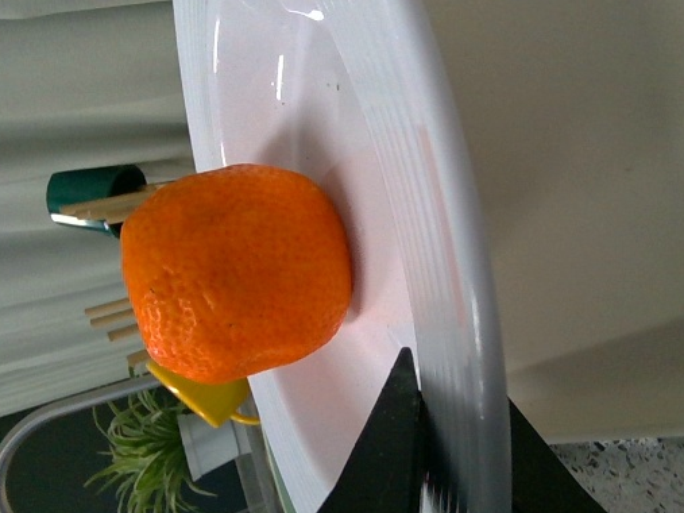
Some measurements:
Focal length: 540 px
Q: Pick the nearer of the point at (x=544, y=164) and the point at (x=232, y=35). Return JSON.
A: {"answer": "point at (x=544, y=164)"}
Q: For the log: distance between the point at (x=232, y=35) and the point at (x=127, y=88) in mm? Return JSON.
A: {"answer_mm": 229}
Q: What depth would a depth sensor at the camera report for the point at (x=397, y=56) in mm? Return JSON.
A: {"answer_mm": 60}
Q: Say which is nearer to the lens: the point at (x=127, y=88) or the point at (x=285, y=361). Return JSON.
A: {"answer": "point at (x=285, y=361)"}
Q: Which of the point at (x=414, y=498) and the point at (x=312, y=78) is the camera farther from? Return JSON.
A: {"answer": "point at (x=312, y=78)"}
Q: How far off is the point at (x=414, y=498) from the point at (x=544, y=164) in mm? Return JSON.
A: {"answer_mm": 86}
